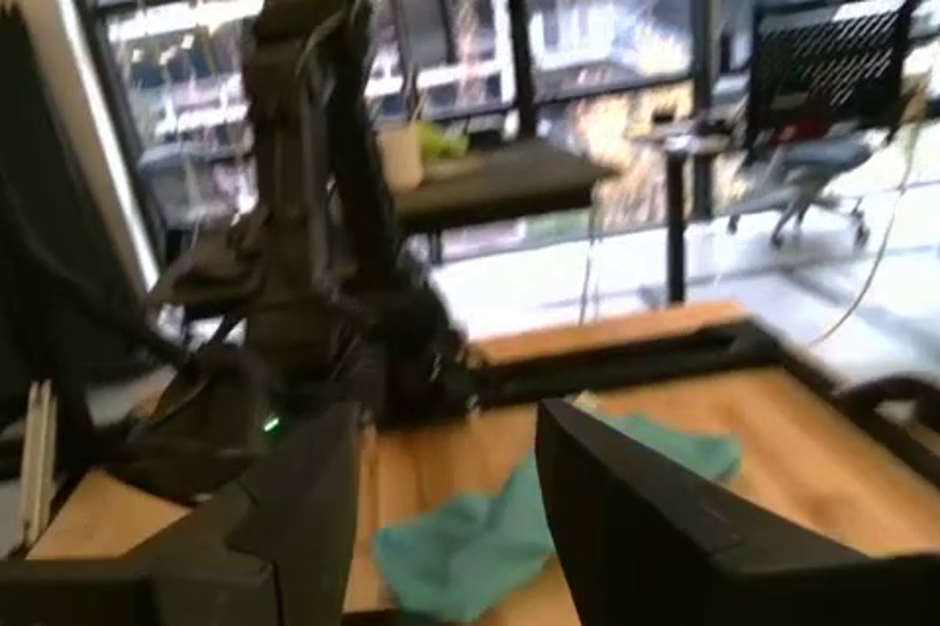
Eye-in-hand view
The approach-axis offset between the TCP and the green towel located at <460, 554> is 0.27 m.
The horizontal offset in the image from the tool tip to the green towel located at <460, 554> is 0.04 m right.
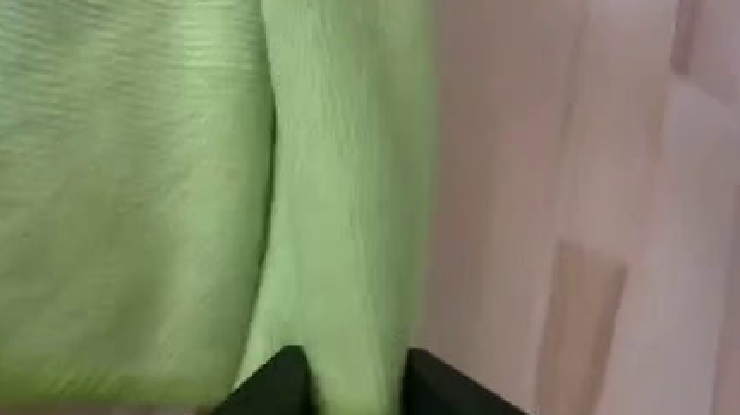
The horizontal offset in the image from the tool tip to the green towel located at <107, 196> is 0.05 m left.
